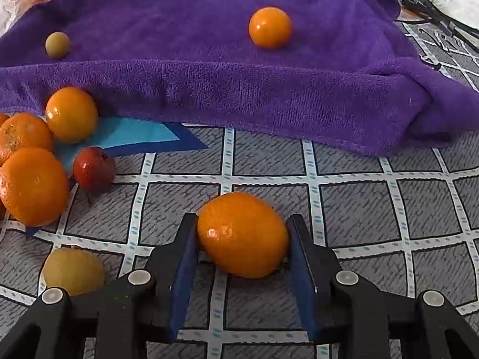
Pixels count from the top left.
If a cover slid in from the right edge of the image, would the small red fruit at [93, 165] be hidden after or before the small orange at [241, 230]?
after
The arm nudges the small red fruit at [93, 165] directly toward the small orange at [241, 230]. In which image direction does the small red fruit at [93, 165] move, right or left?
right
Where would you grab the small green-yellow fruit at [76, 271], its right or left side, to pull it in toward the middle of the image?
right
